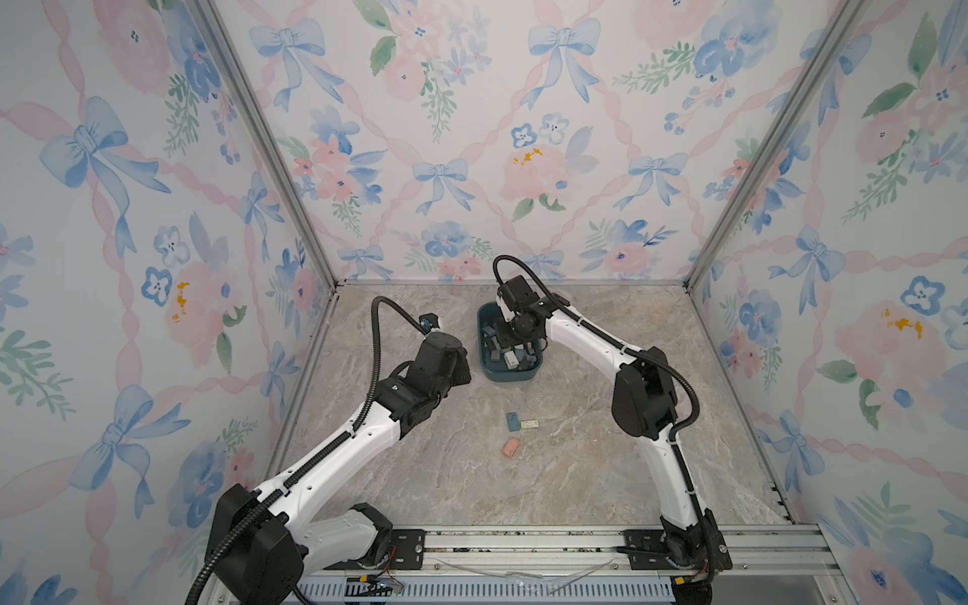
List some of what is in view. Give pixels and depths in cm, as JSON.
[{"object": "white eraser", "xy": [510, 360], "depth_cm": 101.7}, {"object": "pink eraser", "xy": [510, 447], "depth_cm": 88.1}]
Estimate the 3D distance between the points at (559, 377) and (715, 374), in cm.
42.2
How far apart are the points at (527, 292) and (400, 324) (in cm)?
48.1
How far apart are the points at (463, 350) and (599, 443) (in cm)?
48.3
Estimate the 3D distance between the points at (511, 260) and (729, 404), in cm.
69.1
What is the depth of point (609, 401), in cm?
96.7
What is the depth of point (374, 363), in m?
0.520
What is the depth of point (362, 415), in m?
0.503
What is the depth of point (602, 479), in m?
0.846
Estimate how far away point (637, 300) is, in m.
1.182
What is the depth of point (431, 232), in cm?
111.9
